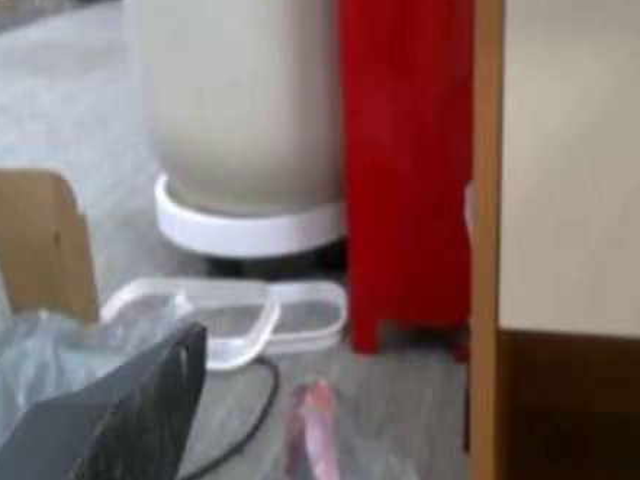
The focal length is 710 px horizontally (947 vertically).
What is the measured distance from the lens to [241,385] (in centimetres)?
87.2

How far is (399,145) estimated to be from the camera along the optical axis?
0.833m

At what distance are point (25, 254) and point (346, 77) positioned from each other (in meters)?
0.367

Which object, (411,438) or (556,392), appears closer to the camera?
(556,392)

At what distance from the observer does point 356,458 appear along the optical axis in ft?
1.684

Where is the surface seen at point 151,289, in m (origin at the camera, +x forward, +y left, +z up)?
(1.052, 0.232, -0.055)

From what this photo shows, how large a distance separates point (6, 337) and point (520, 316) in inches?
16.44

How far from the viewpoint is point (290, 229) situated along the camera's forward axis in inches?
40.60

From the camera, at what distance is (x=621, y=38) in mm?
291

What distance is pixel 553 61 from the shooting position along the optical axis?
0.993ft

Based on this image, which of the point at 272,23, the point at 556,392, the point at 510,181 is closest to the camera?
the point at 510,181

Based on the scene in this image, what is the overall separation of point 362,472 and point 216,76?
55.4cm

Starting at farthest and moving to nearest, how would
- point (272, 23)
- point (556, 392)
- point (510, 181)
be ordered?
point (272, 23) → point (556, 392) → point (510, 181)

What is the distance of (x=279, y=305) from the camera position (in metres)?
0.982

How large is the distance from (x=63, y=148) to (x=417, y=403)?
1.172 metres

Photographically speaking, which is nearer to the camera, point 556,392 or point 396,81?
point 556,392

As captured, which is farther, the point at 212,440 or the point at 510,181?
the point at 212,440

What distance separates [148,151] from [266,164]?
72.2cm

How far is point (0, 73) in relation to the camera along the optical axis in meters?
2.395

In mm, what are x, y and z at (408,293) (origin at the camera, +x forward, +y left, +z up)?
(886, -112, -51)

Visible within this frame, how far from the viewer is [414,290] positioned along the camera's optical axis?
883mm

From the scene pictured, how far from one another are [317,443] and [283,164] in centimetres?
53.5

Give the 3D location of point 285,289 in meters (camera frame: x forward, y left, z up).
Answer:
(1.026, 0.046, -0.054)
